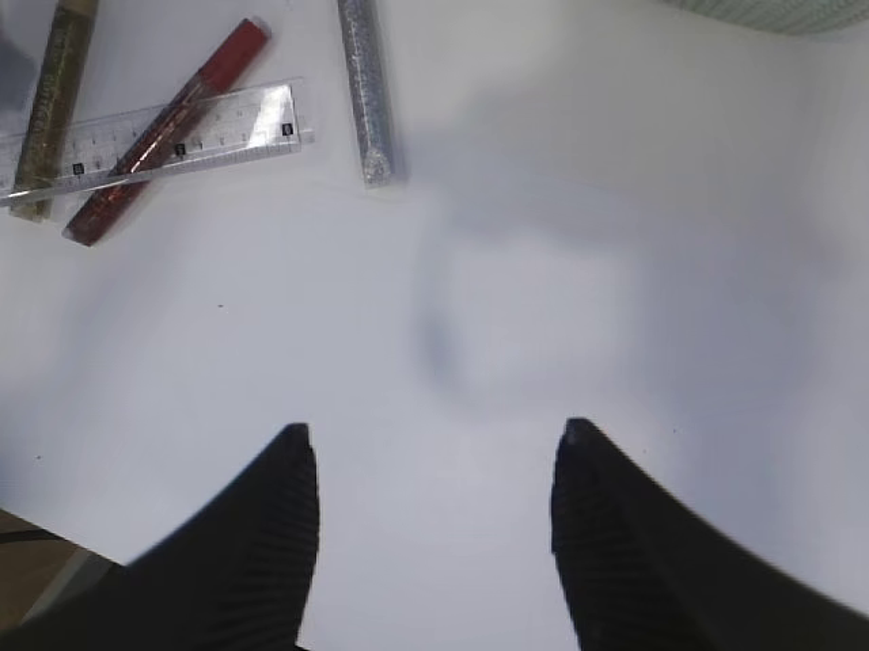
(1) In the gripper frame, what is the left/right and up/down move toward the silver glitter glue pen located at x=372, y=121?
Solution: 2.1 cm to the left, 2.5 cm up.
(2) In which lateral direction, left or right, does the ruler located at x=254, y=122 sit relative to the gripper?
Solution: Left.
(3) Tell me the along-axis distance from the gripper's tips to the ruler located at x=254, y=122.
Solution: About 20.9 cm.
(4) What vertical offset, in the gripper frame, lies between the ruler located at x=254, y=122 and the gripper's approach axis?
Solution: 2.1 cm up.
(5) What's the approach distance from the fingertips to the silver glitter glue pen located at x=372, y=121?
Solution: About 19.1 cm.
